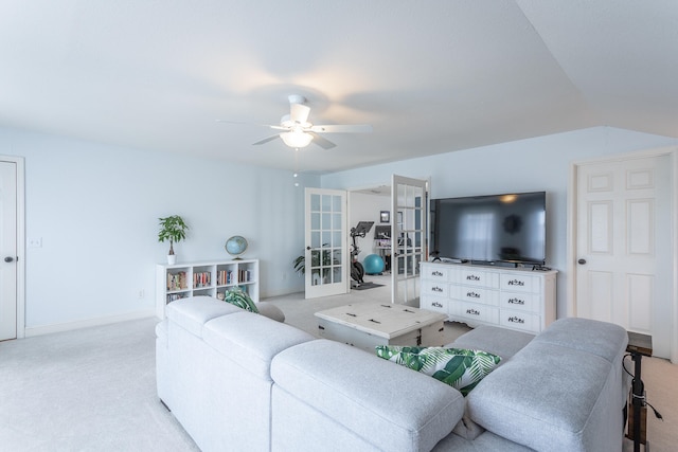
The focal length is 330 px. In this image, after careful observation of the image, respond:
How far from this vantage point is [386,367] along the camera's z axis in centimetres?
110

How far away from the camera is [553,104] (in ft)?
8.93

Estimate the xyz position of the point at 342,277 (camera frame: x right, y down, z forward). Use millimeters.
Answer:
(69, 964, 6113)

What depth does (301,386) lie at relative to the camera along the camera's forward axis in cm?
112

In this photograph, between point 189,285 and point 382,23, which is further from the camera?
point 189,285

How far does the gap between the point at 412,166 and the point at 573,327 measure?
3654 millimetres

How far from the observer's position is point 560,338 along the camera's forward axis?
1.54 metres

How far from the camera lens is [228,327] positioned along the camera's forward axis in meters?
1.58

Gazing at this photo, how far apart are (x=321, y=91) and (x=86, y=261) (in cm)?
363

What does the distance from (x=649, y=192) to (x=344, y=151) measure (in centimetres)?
325

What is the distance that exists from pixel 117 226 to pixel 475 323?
4.63 meters

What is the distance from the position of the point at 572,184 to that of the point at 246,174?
449 cm

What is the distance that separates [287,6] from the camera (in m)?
1.51

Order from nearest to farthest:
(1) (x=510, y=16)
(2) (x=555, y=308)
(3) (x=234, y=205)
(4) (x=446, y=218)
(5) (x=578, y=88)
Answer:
(1) (x=510, y=16)
(5) (x=578, y=88)
(2) (x=555, y=308)
(4) (x=446, y=218)
(3) (x=234, y=205)

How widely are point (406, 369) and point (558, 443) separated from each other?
431mm

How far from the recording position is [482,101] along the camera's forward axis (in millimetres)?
2666

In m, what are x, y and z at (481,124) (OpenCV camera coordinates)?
(1.43, -1.02, 3.30)

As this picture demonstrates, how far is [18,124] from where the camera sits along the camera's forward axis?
3.38 metres

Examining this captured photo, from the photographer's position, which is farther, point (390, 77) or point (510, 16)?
point (390, 77)

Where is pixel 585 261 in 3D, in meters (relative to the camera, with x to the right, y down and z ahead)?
(2.63, 0.38, 3.51)

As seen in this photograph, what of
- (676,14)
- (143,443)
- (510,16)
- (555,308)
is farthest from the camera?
(555,308)

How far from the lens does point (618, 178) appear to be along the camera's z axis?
131 inches
